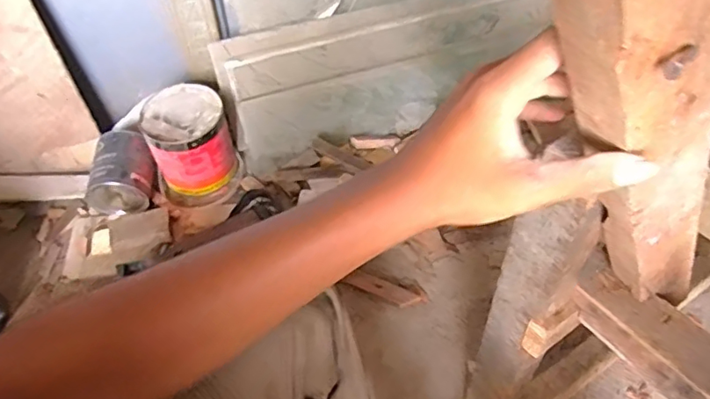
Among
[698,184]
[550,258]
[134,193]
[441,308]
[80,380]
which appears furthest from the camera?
[134,193]

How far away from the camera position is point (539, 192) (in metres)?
0.283

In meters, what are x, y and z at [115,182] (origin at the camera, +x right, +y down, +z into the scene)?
(-0.431, -0.031, 1.000)

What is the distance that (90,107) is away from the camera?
1.044 meters

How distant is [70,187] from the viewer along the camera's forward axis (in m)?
1.066

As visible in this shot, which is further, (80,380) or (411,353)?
(411,353)

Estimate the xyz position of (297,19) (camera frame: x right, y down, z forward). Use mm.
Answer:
(-115, -359, 1106)

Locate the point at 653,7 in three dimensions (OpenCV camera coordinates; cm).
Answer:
(10.9, -7.0, 20.1)

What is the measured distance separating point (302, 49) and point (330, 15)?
9.7 cm

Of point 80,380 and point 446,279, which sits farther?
point 446,279

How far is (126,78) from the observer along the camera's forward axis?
112.8 centimetres

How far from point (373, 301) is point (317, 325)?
20.62 inches

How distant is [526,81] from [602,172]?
6.0 cm

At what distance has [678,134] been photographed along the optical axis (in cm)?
29.2

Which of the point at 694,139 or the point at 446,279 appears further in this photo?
the point at 446,279

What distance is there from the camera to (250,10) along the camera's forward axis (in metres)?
1.072

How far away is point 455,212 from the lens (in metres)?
0.299

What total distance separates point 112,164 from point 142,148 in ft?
0.235

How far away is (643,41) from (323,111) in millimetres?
941

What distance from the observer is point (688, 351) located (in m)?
0.484

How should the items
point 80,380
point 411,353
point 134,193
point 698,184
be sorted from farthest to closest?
point 134,193, point 411,353, point 698,184, point 80,380

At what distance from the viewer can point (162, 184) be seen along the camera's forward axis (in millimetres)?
1089

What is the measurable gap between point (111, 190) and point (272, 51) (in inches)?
15.66
